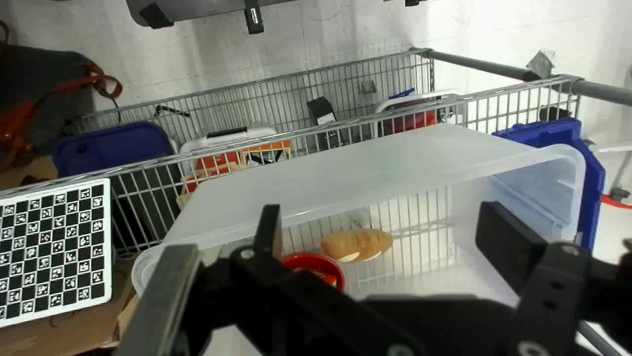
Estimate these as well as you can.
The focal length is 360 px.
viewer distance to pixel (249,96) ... 51in
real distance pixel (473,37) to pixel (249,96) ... 34in
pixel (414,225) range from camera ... 30in
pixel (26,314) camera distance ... 21in
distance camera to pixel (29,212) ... 23in
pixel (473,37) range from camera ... 53in
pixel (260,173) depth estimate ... 24in
